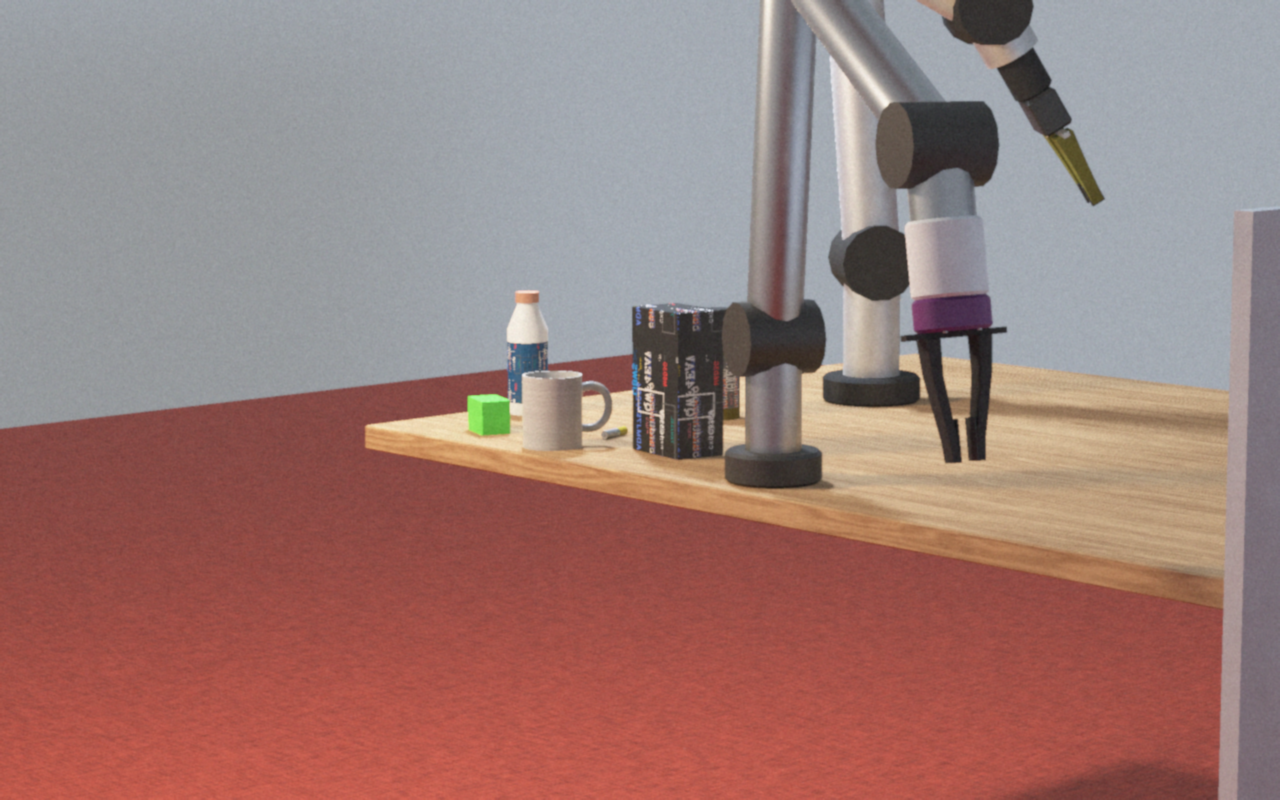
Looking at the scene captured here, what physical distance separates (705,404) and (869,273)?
469 mm

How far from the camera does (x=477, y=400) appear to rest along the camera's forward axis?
3.319 metres

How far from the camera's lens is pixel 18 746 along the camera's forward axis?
4.507m

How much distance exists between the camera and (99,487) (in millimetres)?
6961

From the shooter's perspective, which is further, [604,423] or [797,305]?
[604,423]

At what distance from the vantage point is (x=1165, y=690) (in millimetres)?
4845

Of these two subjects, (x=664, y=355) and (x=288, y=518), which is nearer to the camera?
(x=664, y=355)

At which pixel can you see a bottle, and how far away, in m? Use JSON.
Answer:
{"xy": [525, 345], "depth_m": 3.459}

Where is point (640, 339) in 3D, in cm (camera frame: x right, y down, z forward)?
(0.1, -7.0, 316.7)

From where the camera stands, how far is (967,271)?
2.517 metres

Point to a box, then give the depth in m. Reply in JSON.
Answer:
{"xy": [677, 380], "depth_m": 3.109}

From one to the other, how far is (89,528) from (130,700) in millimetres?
1666

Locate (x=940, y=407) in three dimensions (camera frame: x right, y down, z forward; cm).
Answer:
(27.8, 0.7, 253.3)

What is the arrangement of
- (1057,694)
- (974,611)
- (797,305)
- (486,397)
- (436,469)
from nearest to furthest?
(797,305) < (486,397) < (1057,694) < (974,611) < (436,469)

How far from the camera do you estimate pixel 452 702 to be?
15.689 feet

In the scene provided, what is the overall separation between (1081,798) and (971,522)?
1566mm

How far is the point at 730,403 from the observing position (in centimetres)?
342.2

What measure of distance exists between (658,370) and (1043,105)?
0.712 meters

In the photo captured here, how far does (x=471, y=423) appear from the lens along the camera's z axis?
3346 millimetres
